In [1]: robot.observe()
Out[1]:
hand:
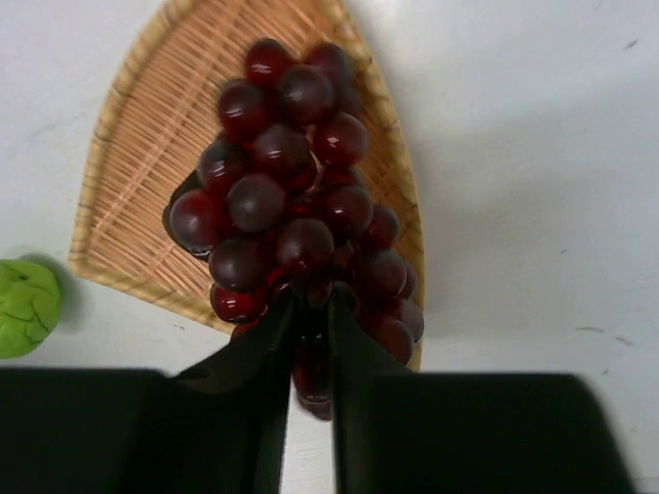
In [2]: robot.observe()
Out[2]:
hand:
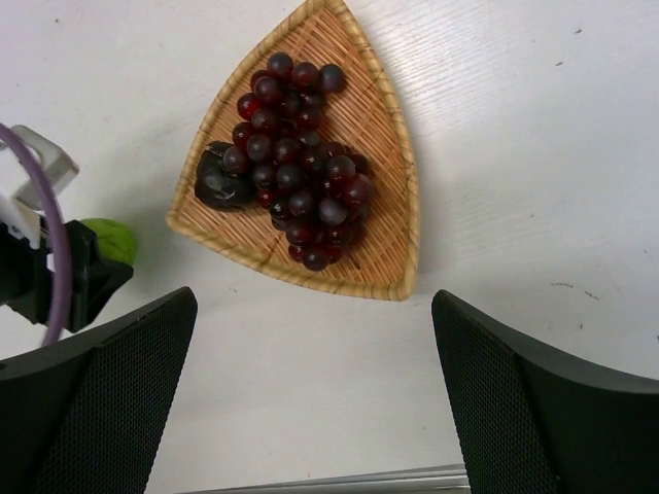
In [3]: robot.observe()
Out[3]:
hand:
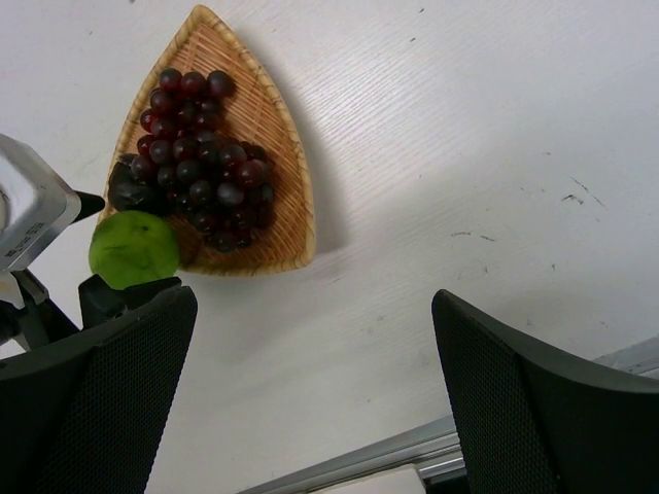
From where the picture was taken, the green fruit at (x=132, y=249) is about 305 mm away.
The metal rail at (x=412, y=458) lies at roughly 380 mm from the camera.
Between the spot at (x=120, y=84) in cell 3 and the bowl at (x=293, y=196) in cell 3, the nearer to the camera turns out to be the bowl at (x=293, y=196) in cell 3.
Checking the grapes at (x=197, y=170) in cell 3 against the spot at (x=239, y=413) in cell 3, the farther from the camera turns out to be the spot at (x=239, y=413) in cell 3.
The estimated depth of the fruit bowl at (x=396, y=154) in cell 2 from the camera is 298 mm.
